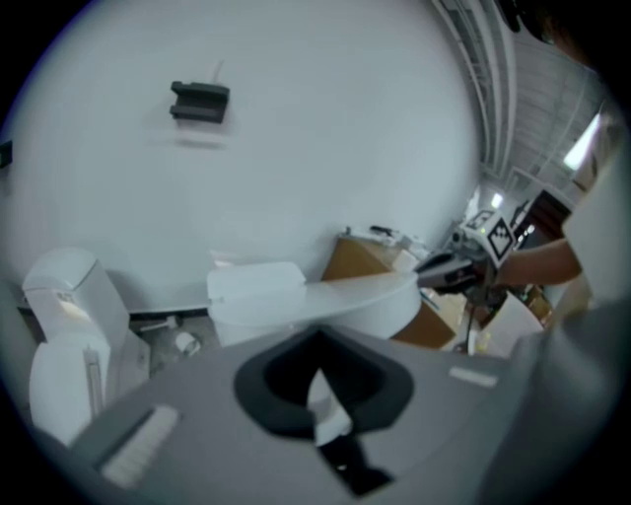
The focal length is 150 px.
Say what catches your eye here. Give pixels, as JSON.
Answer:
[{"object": "lid", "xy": [335, 296]}]

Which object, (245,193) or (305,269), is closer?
(245,193)

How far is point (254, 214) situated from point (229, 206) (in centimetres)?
11.4

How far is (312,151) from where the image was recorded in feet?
1.829

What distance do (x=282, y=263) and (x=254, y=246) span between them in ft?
0.547

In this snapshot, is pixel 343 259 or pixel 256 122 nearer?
pixel 256 122

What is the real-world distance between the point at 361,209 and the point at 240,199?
27.96 inches

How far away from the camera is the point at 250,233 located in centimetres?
65.1

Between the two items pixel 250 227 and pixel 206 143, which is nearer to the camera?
pixel 206 143

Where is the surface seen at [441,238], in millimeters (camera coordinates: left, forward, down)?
(-2679, 2648, -332)

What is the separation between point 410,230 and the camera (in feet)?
4.941

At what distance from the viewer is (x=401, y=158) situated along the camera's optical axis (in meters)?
0.810

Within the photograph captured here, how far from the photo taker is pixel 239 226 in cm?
60.3

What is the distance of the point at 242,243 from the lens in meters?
0.657

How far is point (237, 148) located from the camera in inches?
16.58

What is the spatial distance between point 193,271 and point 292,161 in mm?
686

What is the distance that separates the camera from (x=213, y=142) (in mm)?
370

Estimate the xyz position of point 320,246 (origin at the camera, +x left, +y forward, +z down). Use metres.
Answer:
(-0.025, 0.938, -0.047)
